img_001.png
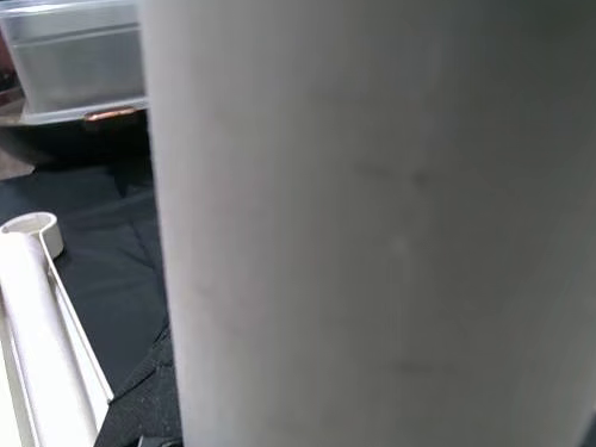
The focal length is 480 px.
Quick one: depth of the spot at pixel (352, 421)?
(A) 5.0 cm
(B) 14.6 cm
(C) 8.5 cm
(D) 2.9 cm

A

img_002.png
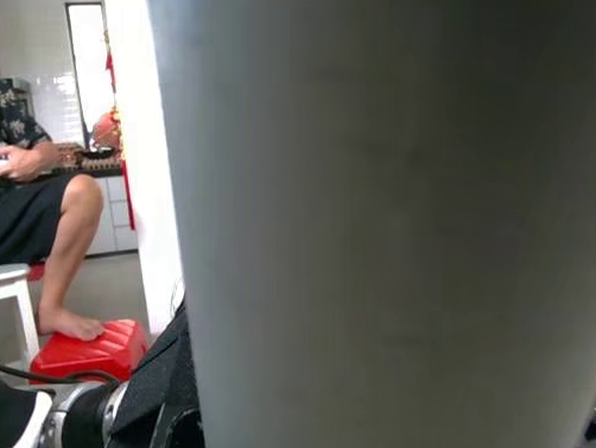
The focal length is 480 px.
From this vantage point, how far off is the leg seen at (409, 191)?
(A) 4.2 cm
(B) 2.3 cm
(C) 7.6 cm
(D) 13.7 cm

A

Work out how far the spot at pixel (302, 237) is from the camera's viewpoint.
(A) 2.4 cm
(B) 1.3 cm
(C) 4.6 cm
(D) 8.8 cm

C

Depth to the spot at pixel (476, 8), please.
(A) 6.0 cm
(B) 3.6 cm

B

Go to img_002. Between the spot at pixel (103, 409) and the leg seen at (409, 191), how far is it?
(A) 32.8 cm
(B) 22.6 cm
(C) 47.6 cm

A

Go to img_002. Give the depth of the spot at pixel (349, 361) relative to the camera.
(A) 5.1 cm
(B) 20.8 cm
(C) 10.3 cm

A

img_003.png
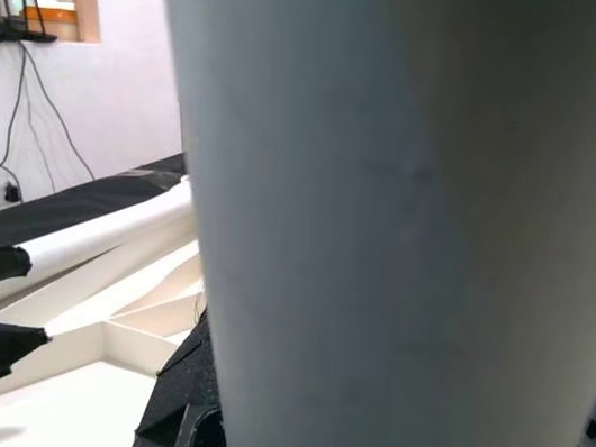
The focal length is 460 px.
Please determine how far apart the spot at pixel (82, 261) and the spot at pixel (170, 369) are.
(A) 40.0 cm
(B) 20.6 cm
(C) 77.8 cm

A

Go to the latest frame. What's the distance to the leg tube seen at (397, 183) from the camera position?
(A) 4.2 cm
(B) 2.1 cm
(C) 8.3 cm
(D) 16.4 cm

A

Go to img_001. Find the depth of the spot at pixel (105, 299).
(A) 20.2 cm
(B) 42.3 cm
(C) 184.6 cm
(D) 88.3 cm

B

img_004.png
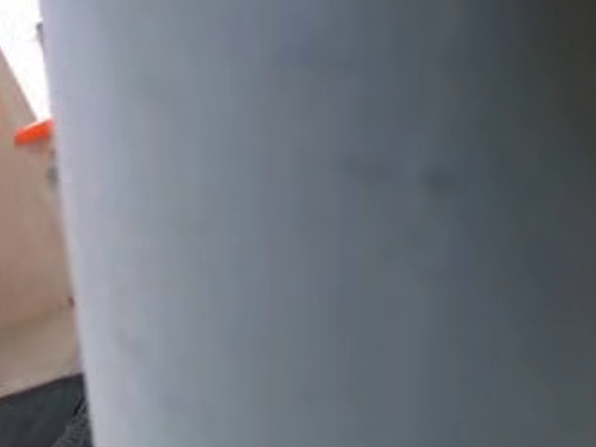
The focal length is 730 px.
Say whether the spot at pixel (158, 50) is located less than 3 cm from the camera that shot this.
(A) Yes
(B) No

B

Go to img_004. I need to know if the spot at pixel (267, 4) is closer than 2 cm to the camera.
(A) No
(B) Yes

A

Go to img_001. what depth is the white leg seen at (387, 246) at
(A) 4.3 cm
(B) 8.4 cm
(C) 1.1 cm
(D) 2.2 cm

A

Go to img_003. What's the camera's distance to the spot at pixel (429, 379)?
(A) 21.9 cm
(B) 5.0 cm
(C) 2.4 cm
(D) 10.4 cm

B

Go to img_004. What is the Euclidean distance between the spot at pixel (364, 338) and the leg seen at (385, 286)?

0.4 cm.

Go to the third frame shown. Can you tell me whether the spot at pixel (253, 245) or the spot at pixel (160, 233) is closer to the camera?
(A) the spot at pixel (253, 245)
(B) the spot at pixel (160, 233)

A

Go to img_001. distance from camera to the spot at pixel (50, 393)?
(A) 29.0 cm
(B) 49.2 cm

A

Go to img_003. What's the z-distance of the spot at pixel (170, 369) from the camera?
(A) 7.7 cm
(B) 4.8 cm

A

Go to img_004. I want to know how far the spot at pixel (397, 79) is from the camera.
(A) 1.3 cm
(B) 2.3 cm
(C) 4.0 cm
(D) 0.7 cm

C

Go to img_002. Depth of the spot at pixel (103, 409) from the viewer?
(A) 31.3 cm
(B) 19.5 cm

A

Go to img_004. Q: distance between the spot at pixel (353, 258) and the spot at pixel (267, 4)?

1.5 cm.

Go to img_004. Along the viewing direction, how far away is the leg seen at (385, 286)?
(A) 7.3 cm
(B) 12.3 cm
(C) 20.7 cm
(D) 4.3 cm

D

